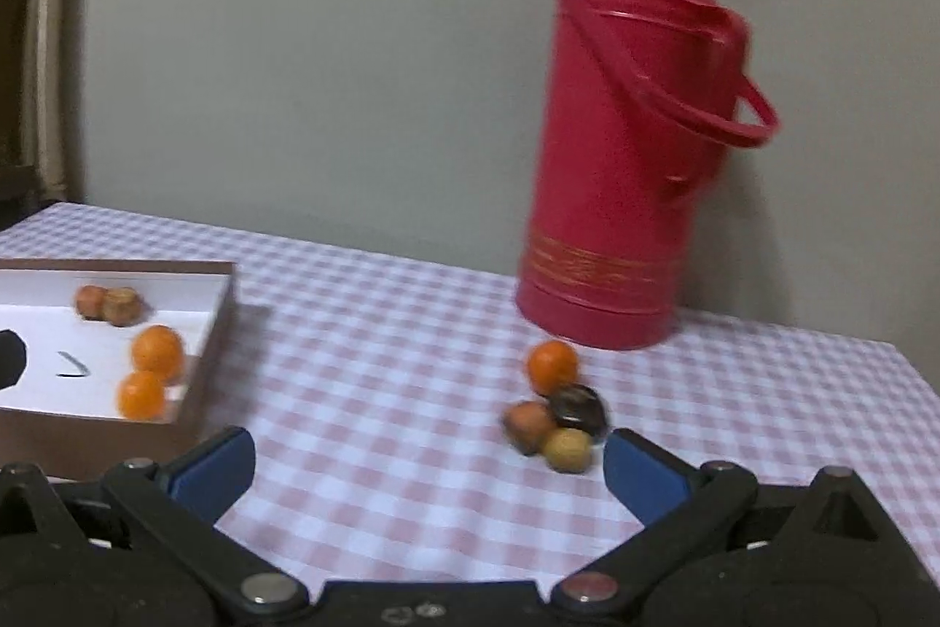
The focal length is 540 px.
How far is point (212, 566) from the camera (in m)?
0.059
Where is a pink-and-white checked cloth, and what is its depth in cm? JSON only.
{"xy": [369, 373], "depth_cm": 37.9}
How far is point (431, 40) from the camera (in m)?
0.526
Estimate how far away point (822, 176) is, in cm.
46.0
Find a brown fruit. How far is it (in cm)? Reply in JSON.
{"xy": [568, 448], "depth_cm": 29.0}
